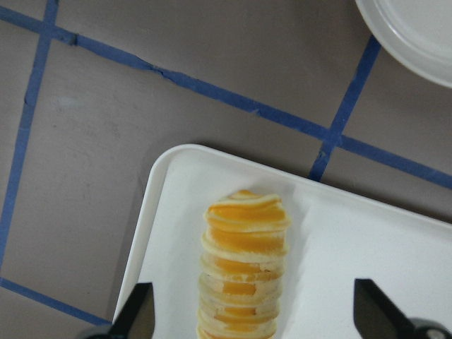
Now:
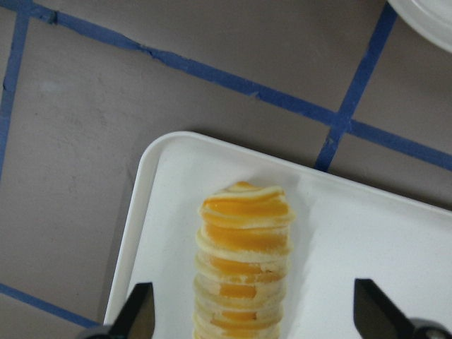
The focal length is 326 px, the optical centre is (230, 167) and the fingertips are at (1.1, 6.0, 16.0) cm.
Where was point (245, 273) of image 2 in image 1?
[246, 272]
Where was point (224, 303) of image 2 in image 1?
[226, 299]
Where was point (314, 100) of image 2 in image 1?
[308, 117]
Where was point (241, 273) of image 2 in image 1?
[242, 272]
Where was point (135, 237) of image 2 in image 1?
[145, 240]
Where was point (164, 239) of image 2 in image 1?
[170, 242]
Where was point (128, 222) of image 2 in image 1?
[139, 226]
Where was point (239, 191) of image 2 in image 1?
[241, 199]
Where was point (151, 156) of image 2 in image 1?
[160, 166]
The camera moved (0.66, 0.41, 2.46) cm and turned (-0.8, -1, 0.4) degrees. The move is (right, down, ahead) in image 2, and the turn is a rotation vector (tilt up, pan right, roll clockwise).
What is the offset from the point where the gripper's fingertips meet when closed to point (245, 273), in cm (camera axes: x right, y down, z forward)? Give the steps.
Same point in image 1: (246, 272)
Lens distortion: small
Corrected for the turn = (246, 272) rotated by (0.8, 1, -0.4) degrees = (252, 267)
Parallax in x = 252 - 245 = 7 px, too small to triangulate
Depth by eye ≈ 21.1 cm
Right of the camera = (x - centre x) * depth / focal length = (245 - 230) * 21.1 / 326 = 1.0 cm
Down from the camera = (y - centre y) * depth / focal length = (273 - 167) * 21.1 / 326 = 6.9 cm
From the fingertips = (right, down, depth) - fingertips = (1.0, 6.9, 21.1) - (1.1, 6.0, 16.0) = (-0.1, 0.9, 5.1) cm
Between the fingers? no
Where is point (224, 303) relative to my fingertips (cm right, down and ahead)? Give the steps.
Same point in image 1: (226, 299)
Lens distortion: small
Corrected for the turn = (226, 299) rotated by (0.8, 1, -0.4) degrees = (233, 294)
Parallax in x = 233 - 224 = 9 px, too small to triangulate
Depth by eye ≈ 21.6 cm
Right of the camera = (x - centre x) * depth / focal length = (224 - 230) * 21.6 / 326 = -0.4 cm
Down from the camera = (y - centre y) * depth / focal length = (303 - 167) * 21.6 / 326 = 9.0 cm
From the fingertips = (right, down, depth) - fingertips = (-0.4, 9.0, 21.6) - (1.1, 6.0, 16.0) = (-1.5, 3.0, 5.6) cm
Between the fingers? no
